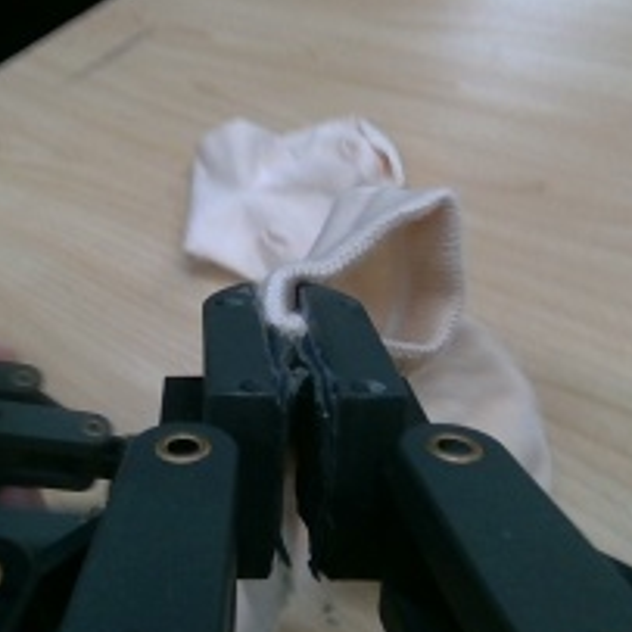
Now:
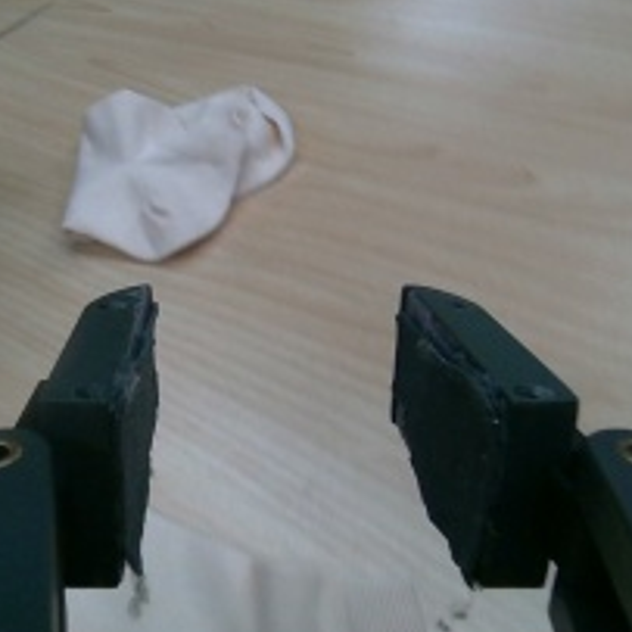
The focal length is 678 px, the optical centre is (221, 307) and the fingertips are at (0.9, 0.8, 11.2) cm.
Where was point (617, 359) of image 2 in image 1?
out of view
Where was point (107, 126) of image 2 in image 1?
[222, 154]
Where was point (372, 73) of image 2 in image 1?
[475, 106]
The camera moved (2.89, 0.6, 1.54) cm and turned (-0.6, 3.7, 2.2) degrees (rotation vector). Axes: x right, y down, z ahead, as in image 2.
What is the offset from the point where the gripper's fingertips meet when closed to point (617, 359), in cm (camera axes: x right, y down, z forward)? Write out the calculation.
In image 1: out of view, so can't triangulate
Estimated depth ≈ 20.9 cm
Right of the camera = (x − centre x) × depth ÷ focal length = (617 − 221) × 20.9 ÷ 678 = 12.2 cm
Down from the camera = (y − centre y) × depth ÷ focal length = (359 − 307) × 20.9 ÷ 678 = 1.6 cm
From the fingertips = (right, down, depth) − fingertips = (12.2, 1.6, 20.9) − (0.9, 0.8, 11.2) = (11.3, 0.8, 9.7) cm
Would closing now pinch that exact spot? no
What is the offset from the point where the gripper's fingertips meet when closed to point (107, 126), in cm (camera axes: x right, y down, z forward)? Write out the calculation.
In image 1: (222, 154)
Lens distortion: small
Without the rotation = (222, 154) rotated by (0.6, -3.7, -2.2) degrees = (172, 147)
Parallax in x = 172 − 107 = 65 px
Pixels from centre = 172 − 221 = -49 px
Depth = (focal length × move right − pixels from centre × move ahead) ÷ parallax = (678 × 2.89 − (-49) × 1.54) ÷ 65 = (1959.42 − (-75.46)) ÷ 65 = 2034.88 ÷ 65 = 31.3 cm
Right of the camera = (x − centre x) × depth ÷ focal length = (107 − 221) × 31.3 ÷ 678 = -5.3 cm
Down from the camera = (y − centre y) × depth ÷ focal length = (126 − 307) × 31.3 ÷ 678 = -8.4 cm
From the fingertips = (right, down, depth) − fingertips = (-5.3, -8.4, 31.3) − (0.9, 0.8, 11.2) = (-6.2, -9.2, 20.1) cm
Would closing now pinch that exact spot? no
